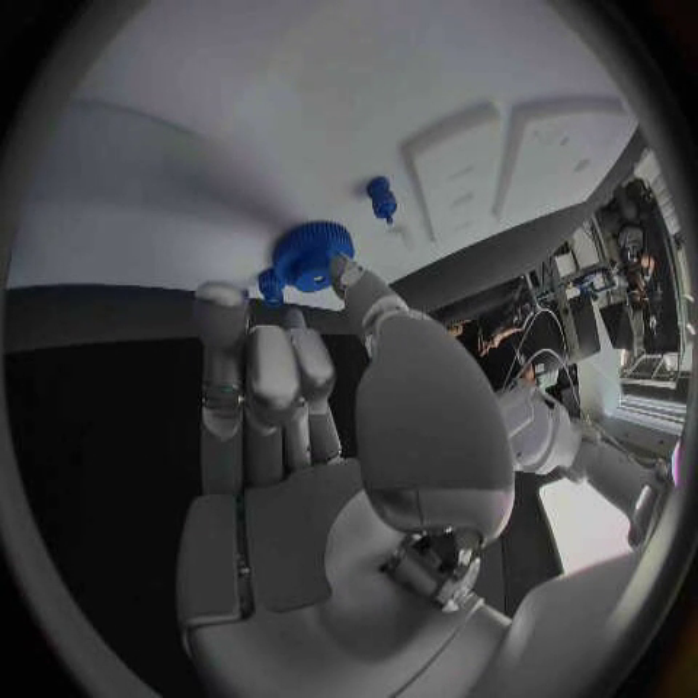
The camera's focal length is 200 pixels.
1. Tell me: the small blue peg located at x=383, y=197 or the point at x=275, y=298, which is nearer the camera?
The small blue peg located at x=383, y=197.
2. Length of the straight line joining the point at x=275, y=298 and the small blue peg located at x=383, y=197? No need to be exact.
About 10 cm.
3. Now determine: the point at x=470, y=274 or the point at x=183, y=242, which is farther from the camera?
The point at x=470, y=274.
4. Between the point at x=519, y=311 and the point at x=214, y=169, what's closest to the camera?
The point at x=214, y=169.
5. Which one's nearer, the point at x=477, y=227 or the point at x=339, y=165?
The point at x=339, y=165.
